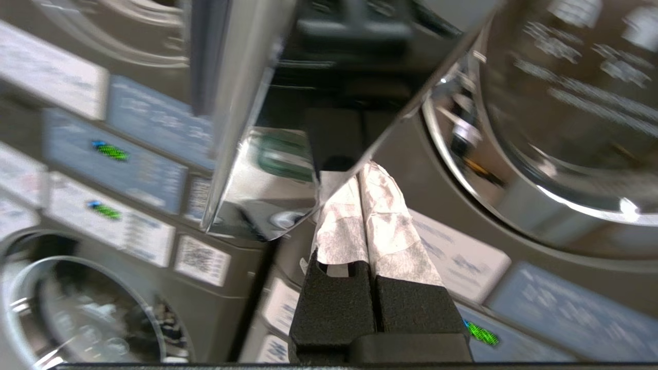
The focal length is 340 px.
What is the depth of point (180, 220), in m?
0.63
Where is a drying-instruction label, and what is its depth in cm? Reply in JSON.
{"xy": [49, 71], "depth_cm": 57.8}
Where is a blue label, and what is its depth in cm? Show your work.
Pixel: (117, 163)
Opposite edges: (44, 130), (181, 193)
Apparent size = √((181 - 44)² + (193 - 130)²) = 151 px
Actual size ≈ 29.1 cm
Distance = focal length · actual size / apparent size = 340 · 29.1 / 151 = 65.5 cm
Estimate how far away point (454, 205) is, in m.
0.47
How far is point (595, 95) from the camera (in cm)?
38.6
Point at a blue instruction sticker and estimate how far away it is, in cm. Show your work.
Pixel: (154, 117)
Opposite edges: (110, 98), (213, 144)
Apparent size = √((213 - 110)² + (144 - 98)²) = 113 px
Actual size ≈ 19.7 cm
Distance = focal length · actual size / apparent size = 340 · 19.7 / 113 = 59.3 cm
